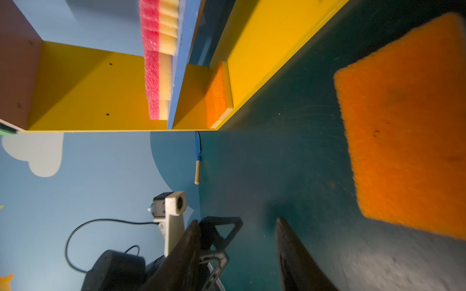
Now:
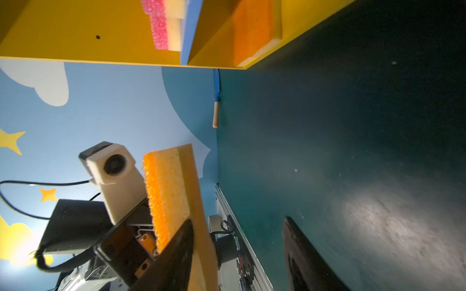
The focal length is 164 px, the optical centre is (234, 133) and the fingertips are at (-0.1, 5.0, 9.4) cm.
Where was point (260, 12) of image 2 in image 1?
[219, 94]
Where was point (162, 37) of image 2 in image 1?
[155, 111]
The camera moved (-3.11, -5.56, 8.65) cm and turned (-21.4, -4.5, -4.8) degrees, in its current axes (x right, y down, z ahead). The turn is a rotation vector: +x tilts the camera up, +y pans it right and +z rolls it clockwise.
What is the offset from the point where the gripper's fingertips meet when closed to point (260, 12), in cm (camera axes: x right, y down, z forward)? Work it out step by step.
In image 1: (219, 94)
Lens distortion: small
With the camera's turn undone = (219, 94) rotated by (21.4, 4.5, 4.8) degrees = (237, 19)
Disparity in x = 237 − 260 = -23 px
Pixels from centre = 237 − 234 = 3 px
Depth = (focal length × move right − pixels from centre × move ahead) ÷ disparity = (164 × (-3.11) − 3 × 8.65) ÷ (-23) = (-510.04 − 25.95) ÷ (-23) = -535.99 ÷ (-23) = 23.3 cm
Right of the camera ≈ 3.6 cm
Down from the camera ≈ -16.1 cm
From the fingertips = (right, down, depth) − fingertips = (3.6, -16.1, 23.3) − (-0.1, 5.0, 9.4) = (3.7, -21.1, 13.9) cm
Would the fingertips close on that exact spot? no
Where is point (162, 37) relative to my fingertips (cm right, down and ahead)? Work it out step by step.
In image 1: (155, 111)
Lens distortion: small
With the camera's turn undone = (155, 111) rotated by (21.4, 4.5, 4.8) degrees = (166, 37)
Disparity in x = 166 − 162 = 4 px, too small to triangulate
Estimated depth ≈ 23.7 cm
Right of the camera ≈ -10.4 cm
Down from the camera ≈ -13.0 cm
From the fingertips = (right, down, depth) − fingertips = (-10.4, -13.0, 23.7) − (-0.1, 5.0, 9.4) = (-10.3, -18.0, 14.3) cm
Would the fingertips close on that exact spot? no
